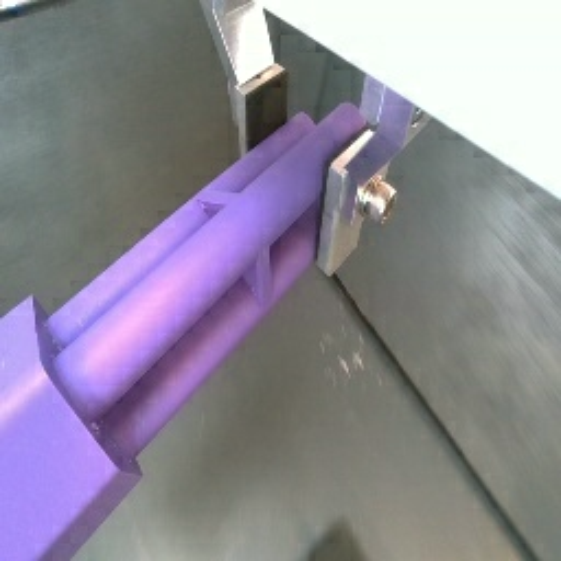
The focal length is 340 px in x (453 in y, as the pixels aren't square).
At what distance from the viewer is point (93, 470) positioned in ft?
0.27

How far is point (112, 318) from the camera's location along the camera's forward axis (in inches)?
3.67

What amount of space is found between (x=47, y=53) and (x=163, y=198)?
0.12 metres

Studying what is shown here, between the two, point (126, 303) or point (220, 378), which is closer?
point (126, 303)

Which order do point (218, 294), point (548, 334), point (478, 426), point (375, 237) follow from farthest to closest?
point (375, 237) > point (478, 426) > point (548, 334) > point (218, 294)

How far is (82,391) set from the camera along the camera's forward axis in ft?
0.29

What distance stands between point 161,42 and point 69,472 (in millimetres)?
293

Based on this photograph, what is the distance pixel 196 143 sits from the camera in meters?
0.33

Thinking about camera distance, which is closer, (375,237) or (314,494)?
(314,494)

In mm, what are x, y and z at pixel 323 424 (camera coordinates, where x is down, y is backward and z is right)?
(96, -310, 45)

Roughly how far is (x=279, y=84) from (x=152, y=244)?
7.3 centimetres

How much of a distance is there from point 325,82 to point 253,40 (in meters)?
0.27

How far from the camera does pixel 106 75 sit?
0.928ft

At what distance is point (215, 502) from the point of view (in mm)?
278

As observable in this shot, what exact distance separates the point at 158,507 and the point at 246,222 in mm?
240

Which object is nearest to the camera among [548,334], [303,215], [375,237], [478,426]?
[303,215]

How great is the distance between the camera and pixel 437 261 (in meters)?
0.31

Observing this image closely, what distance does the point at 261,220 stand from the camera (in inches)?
4.31

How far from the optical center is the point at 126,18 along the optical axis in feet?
0.93

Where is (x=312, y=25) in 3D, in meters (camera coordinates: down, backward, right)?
(-0.048, -0.084, 0.009)

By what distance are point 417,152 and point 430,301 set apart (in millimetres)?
106

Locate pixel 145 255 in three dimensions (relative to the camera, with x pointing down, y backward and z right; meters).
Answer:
(-0.007, -0.115, -0.043)

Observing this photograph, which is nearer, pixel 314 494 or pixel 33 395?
pixel 33 395
